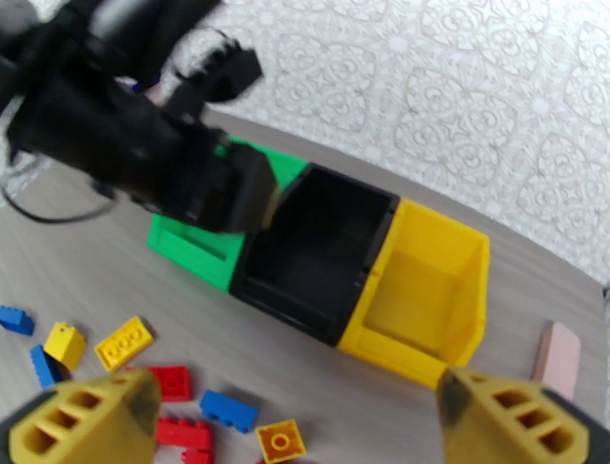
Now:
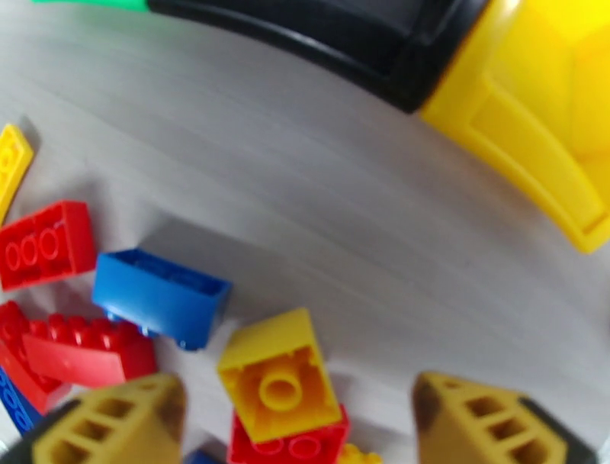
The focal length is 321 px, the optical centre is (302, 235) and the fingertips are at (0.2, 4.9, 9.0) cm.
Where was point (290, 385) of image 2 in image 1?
[284, 439]
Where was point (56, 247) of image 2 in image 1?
[176, 385]
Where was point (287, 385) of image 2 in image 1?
[283, 439]
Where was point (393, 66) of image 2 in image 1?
[326, 330]
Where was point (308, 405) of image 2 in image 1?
[292, 450]
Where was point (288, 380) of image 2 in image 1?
[283, 437]
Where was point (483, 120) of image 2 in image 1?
[362, 343]
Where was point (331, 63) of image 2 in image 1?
[302, 329]
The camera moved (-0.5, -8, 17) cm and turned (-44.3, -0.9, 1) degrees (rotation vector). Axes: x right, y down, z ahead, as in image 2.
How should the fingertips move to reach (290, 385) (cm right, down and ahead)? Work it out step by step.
Match in image 1: (284, 439)
Lens distortion: too large to triangulate
Depth ≈ 9.9 cm
Right of the camera ≈ -0.4 cm
Down from the camera ≈ 5.1 cm
From the fingertips = (right, down, depth) − fingertips = (-0.4, 5.1, 9.9) − (0.2, 4.9, 9.0) = (-0.6, 0.2, 0.9) cm
Would the fingertips close on that exact spot? maybe
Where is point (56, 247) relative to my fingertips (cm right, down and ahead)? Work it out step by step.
Match in image 1: (176, 385)
Lens distortion: too large to triangulate
Depth ≈ 10.4 cm
Right of the camera ≈ -10.5 cm
Down from the camera ≈ 0.5 cm
From the fingertips = (right, down, depth) − fingertips = (-10.5, 0.5, 10.4) − (0.2, 4.9, 9.0) = (-10.7, -4.4, 1.4) cm
Would the fingertips close on that exact spot? no
